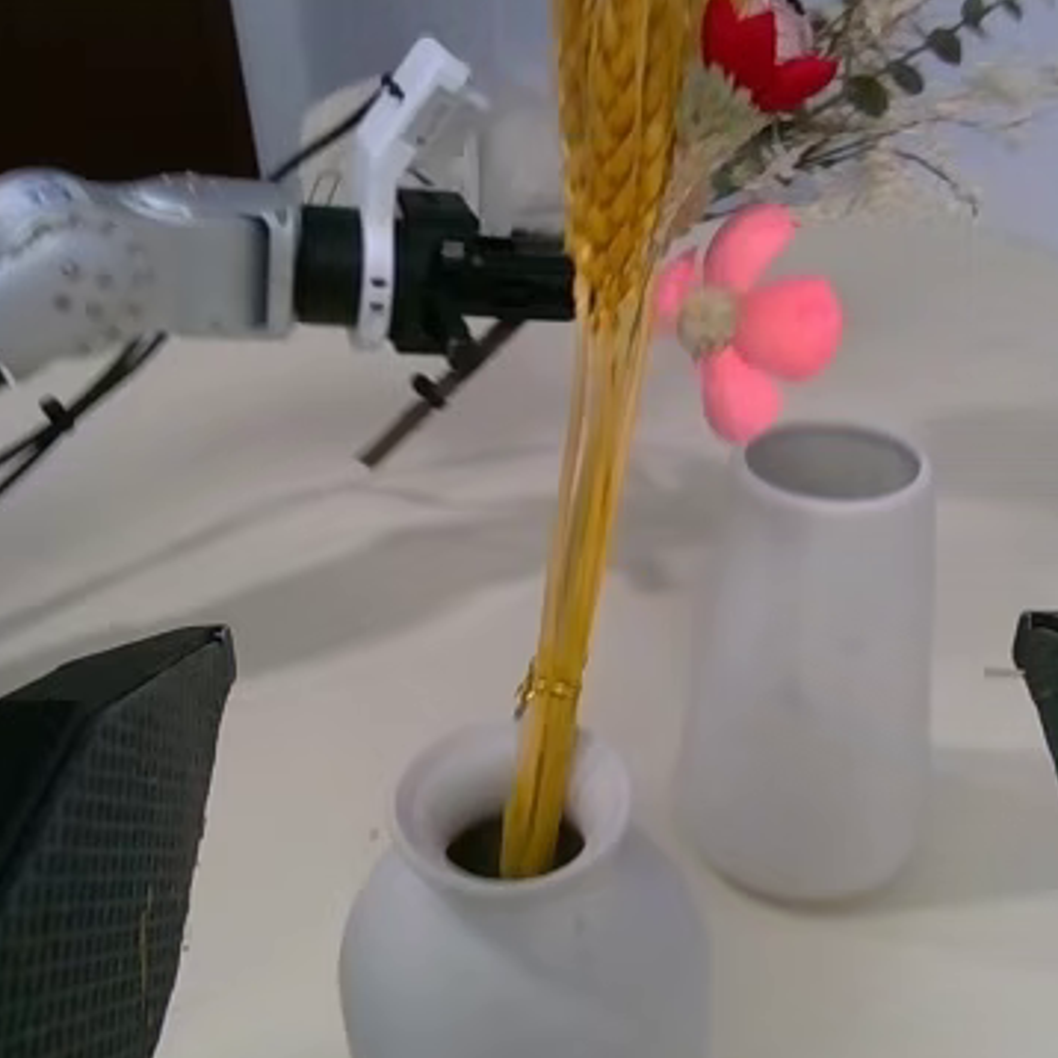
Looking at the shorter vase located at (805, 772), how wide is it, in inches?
I'd put it at 2.5 in.
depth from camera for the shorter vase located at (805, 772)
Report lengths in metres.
Close to 0.323 m.
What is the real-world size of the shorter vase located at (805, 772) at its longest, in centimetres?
I'd guess 13.9 cm.
